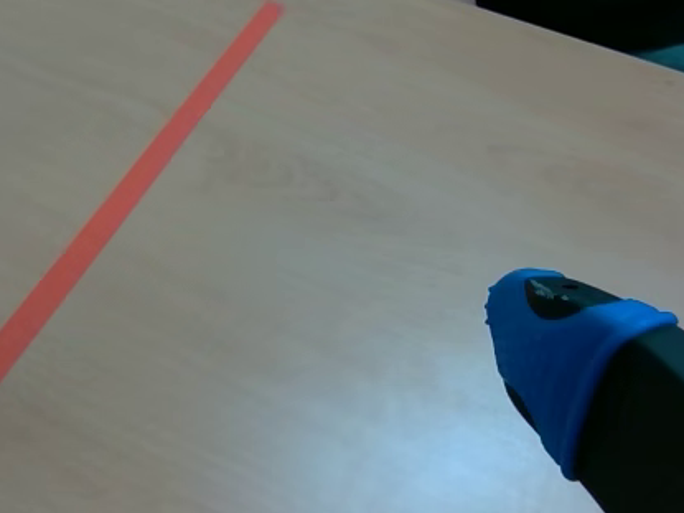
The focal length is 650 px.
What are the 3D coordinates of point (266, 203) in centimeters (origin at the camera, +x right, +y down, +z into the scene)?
(-5.3, -3.6, 44.8)

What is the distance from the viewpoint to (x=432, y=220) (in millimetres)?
465

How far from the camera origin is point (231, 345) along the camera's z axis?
1.246 ft

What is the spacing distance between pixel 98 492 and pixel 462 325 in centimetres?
23.7

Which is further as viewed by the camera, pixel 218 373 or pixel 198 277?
pixel 198 277

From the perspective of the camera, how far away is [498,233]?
0.467 meters

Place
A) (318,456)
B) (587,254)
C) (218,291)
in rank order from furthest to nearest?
(587,254) > (218,291) > (318,456)

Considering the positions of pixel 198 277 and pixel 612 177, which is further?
pixel 612 177

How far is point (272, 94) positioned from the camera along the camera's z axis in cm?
51.5

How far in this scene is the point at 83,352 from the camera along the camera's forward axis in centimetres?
36.0

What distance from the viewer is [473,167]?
50.3 cm

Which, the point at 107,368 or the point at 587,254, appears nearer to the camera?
the point at 107,368

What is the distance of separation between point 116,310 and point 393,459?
0.184 meters

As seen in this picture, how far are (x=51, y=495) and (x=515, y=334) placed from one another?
11.40 inches

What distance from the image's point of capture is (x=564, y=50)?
614mm

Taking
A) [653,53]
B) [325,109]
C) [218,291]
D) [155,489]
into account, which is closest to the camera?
[155,489]

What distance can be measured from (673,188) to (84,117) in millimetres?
455

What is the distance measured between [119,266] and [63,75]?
0.629ft

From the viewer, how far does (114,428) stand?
33.8cm

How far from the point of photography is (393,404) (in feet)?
1.231

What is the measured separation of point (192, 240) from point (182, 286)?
0.037 metres

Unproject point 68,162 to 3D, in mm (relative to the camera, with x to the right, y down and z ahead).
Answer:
(-193, -66, 441)

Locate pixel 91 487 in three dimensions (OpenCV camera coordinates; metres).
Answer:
(-0.129, 0.119, 0.318)
